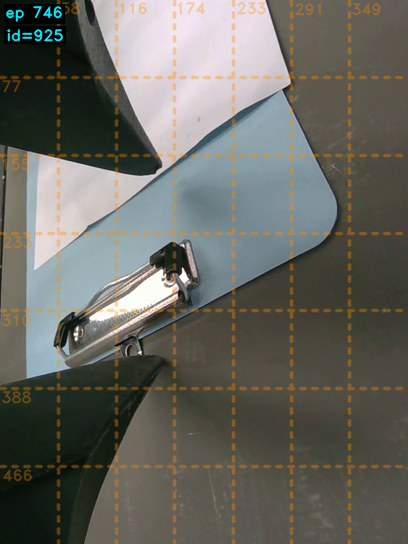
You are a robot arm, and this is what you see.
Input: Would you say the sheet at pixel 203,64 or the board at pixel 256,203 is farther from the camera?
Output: the sheet
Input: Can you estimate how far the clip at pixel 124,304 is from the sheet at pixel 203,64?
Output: approximately 12.5cm
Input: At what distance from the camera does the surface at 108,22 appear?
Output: approximately 25.5cm
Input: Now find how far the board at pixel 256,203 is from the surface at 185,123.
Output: approximately 6.7cm
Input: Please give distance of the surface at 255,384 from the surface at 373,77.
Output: approximately 10.9cm
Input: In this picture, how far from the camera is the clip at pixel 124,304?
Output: approximately 16.3cm
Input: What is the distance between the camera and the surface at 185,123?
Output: approximately 17.0cm
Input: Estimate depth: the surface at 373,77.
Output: approximately 11.2cm
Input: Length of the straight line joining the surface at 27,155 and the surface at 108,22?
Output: approximately 13.4cm
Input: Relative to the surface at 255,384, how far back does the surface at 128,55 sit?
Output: approximately 10.5cm
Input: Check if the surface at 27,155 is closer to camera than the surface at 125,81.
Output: no
